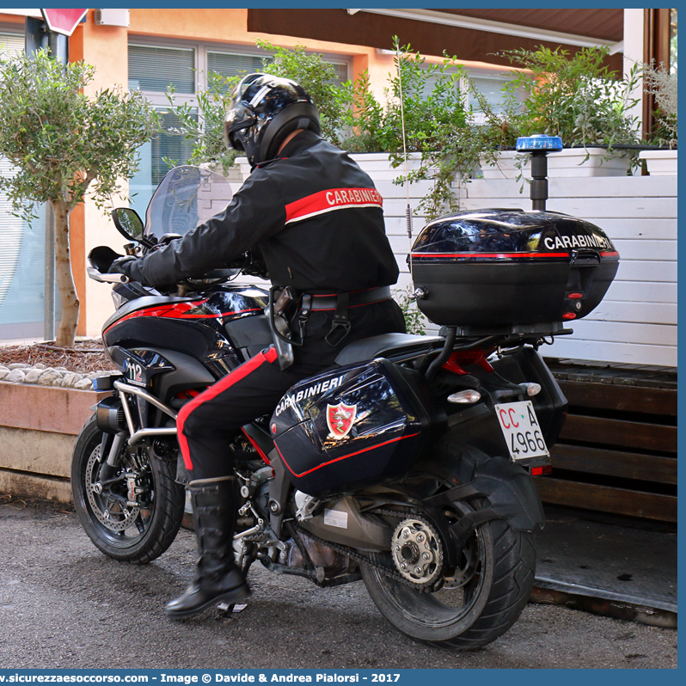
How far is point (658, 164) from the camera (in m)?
5.238
